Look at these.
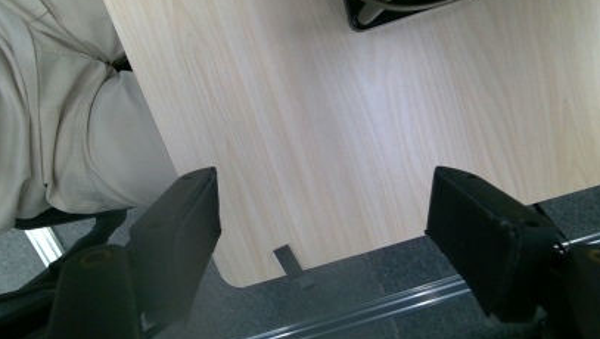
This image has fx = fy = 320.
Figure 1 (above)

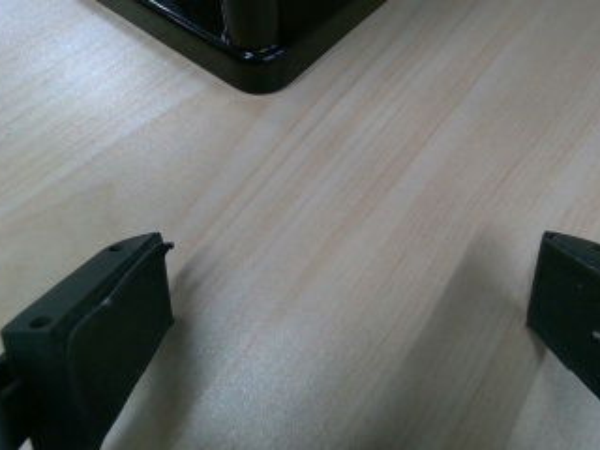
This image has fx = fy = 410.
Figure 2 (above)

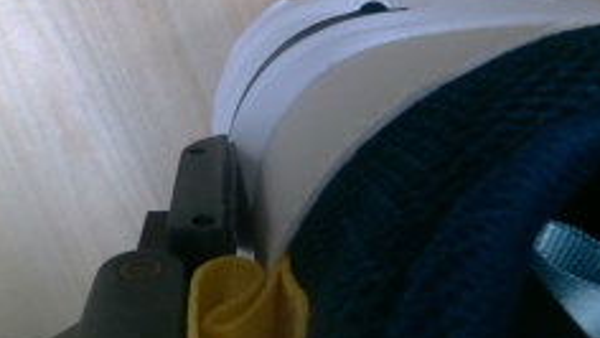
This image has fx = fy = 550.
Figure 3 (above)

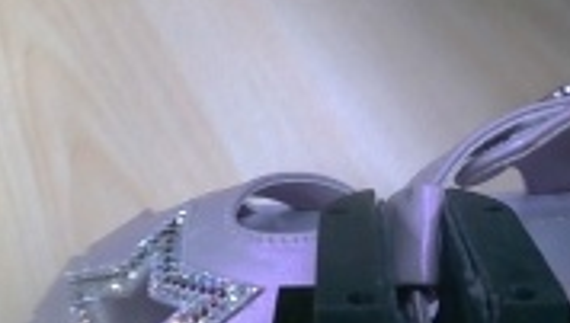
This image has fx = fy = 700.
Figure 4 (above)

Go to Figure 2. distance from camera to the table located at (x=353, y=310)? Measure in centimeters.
10.0 centimetres
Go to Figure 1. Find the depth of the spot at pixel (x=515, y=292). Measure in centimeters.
7.0 centimetres
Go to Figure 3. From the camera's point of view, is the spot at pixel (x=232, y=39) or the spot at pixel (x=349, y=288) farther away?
The spot at pixel (x=232, y=39)
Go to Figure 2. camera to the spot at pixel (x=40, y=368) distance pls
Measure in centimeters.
5.6 centimetres
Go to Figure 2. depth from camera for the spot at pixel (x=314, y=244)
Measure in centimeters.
10.9 centimetres
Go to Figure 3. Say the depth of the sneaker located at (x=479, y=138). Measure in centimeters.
6.4 centimetres
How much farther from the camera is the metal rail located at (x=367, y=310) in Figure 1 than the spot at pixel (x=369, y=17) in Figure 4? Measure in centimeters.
100.2 centimetres
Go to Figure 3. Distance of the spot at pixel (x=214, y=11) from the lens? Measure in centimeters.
12.9 centimetres
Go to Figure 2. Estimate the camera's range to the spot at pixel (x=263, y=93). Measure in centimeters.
13.3 centimetres
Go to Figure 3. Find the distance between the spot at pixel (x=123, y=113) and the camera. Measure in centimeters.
13.8 centimetres
